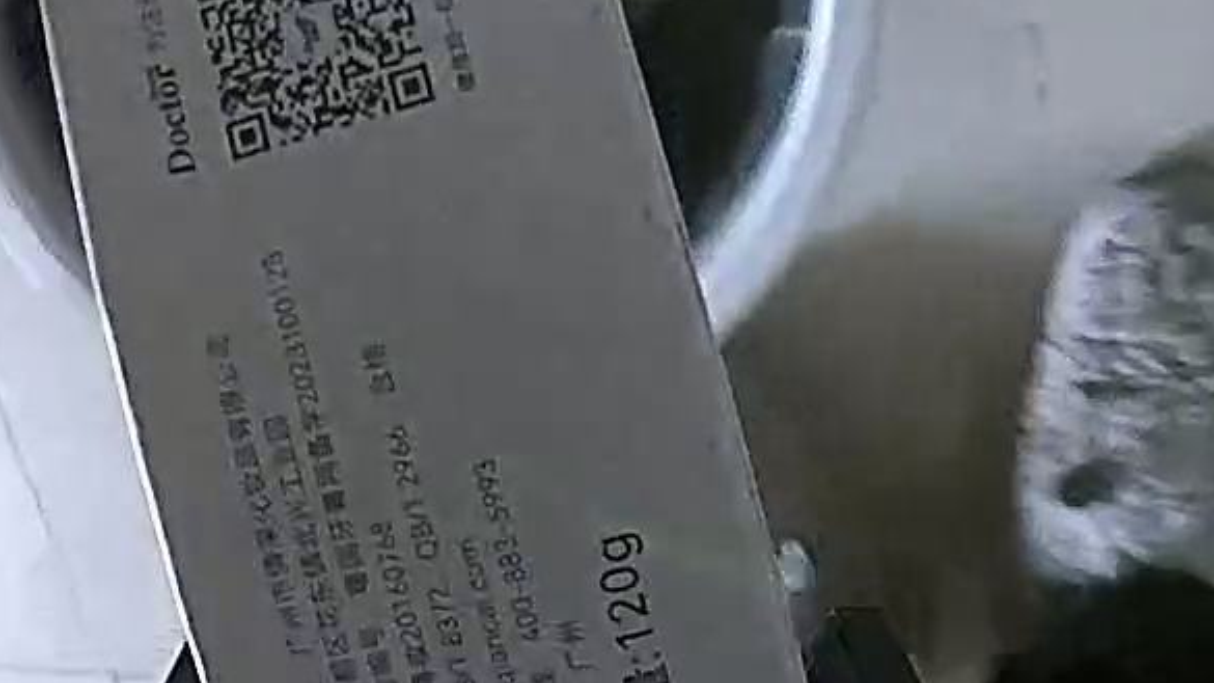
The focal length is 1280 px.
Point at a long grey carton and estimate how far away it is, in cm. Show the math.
Pixel: (405, 183)
Opposite edges: (182, 597), (744, 444)
Apparent size = √((744 - 182)² + (597 - 444)²) = 582 px
Real size ≈ 4.6 cm
Distance from the camera = focal length × real size / apparent size = 1280 × 4.6 / 582 = 10.1 cm
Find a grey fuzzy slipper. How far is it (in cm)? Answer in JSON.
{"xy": [1165, 368], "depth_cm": 48.1}
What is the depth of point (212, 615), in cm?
9.6
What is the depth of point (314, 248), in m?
0.10
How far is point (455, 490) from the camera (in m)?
0.10
